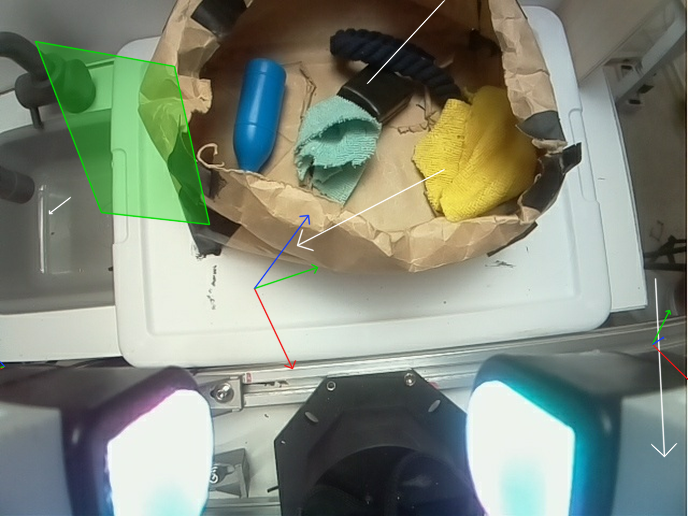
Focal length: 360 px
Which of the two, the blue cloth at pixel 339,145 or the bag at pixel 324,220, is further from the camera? blue cloth
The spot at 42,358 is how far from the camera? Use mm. 296
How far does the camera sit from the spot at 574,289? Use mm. 278
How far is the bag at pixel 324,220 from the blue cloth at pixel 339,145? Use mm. 110
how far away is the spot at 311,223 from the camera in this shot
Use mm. 180
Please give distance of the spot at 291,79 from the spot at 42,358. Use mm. 329
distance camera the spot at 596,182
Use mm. 284
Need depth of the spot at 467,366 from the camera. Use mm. 276
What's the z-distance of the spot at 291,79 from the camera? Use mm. 297
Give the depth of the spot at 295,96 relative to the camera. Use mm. 296
